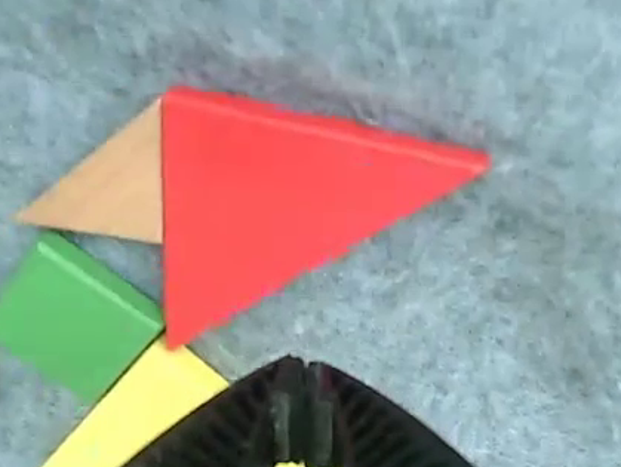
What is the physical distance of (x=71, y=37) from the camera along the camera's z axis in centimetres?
14.9

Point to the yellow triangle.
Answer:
[141,435]

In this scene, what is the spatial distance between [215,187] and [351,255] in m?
0.038

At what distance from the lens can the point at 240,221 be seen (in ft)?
0.508

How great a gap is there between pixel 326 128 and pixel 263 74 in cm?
1.9

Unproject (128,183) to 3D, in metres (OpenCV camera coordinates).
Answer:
(-0.042, -0.012, 0.157)

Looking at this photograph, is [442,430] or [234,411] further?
[442,430]

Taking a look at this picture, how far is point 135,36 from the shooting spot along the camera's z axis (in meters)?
0.147

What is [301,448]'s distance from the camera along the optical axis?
0.373 feet

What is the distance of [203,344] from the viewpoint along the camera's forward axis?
0.182 meters

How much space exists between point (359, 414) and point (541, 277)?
0.243ft

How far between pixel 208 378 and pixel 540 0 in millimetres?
124

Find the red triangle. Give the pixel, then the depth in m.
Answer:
(286, 197), 0.151 m

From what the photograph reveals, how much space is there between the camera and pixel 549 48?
0.138 meters

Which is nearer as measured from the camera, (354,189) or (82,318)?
(354,189)

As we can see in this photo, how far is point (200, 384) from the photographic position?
0.184 meters

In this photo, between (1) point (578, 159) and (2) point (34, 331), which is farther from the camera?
(2) point (34, 331)

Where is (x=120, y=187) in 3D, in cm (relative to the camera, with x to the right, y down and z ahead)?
(-4.4, -1.1, 15.8)

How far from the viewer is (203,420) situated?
102mm
